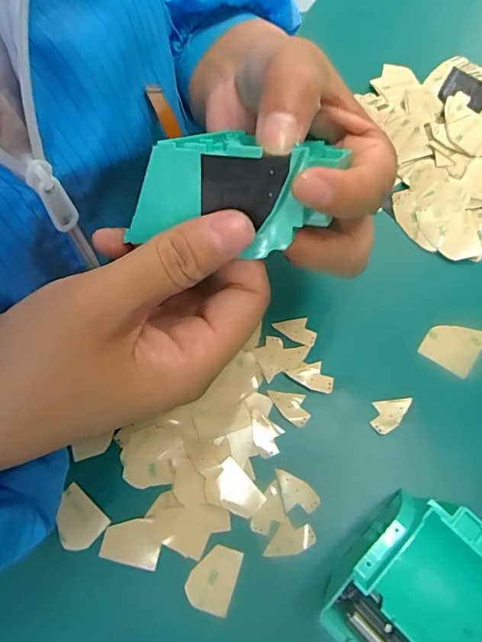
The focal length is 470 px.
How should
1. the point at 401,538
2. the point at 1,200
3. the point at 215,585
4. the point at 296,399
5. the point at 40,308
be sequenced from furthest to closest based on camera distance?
the point at 296,399
the point at 215,585
the point at 401,538
the point at 1,200
the point at 40,308

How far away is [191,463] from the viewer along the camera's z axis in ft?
0.804

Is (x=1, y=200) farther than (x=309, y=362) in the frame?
No

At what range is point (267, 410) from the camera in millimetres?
258

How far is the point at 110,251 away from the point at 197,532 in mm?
146

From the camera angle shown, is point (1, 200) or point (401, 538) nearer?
point (1, 200)

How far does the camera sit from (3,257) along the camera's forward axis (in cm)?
17.7

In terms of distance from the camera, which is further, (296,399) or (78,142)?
(296,399)

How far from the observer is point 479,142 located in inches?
12.02

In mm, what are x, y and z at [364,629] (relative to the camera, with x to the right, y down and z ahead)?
(51, 127, 193)

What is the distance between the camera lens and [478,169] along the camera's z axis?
300 millimetres

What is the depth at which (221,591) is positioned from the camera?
22.9 cm

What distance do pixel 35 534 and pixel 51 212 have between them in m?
0.123

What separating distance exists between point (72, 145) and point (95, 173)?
1.4 cm

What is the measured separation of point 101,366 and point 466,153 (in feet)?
0.898

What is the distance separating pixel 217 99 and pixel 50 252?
113 mm

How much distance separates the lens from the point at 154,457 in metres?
0.248

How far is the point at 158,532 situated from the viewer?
23.7 centimetres

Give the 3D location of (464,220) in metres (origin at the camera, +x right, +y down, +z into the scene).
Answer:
(0.138, -0.062, 0.289)

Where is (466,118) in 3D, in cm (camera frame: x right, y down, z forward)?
(14.8, -13.3, 30.8)

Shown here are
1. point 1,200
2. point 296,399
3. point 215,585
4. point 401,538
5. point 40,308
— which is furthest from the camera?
point 296,399

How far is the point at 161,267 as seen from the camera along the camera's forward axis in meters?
0.156

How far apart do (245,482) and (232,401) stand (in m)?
0.043
